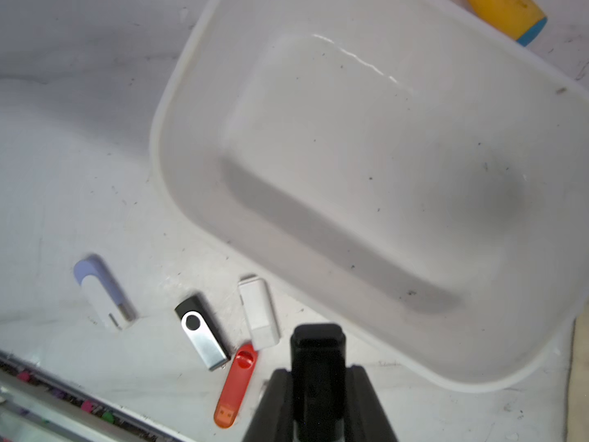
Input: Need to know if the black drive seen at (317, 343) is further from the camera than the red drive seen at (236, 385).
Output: No.
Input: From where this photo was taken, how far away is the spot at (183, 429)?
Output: 22.9 centimeters.
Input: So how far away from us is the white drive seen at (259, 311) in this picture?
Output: 21.1 centimeters.
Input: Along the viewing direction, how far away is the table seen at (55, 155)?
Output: 23.0 centimeters.
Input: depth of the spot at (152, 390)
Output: 23.0 centimeters.
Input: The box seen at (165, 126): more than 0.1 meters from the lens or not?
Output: Yes.
